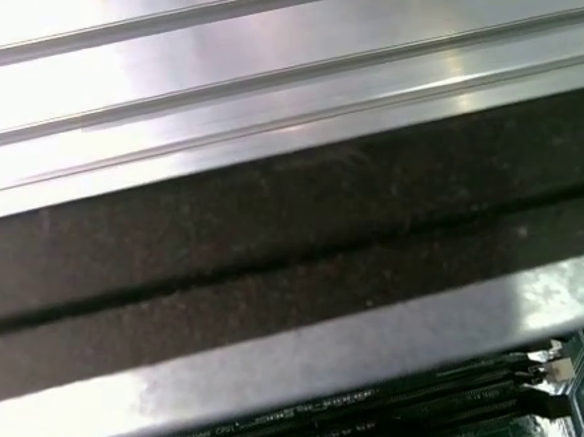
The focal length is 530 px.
The estimated depth of the spot at <92, 246> from the camera is four centimetres.
The camera sees the spot at <264, 101> at a depth of twenty-three centimetres.
In the depth comparison of the spot at <478, 423> and the spot at <515, 47>, the closer one is the spot at <478, 423>.
The image puts the spot at <415, 33> at a depth of twenty-three centimetres.
The camera sees the spot at <268, 87> at a depth of twenty-three centimetres.
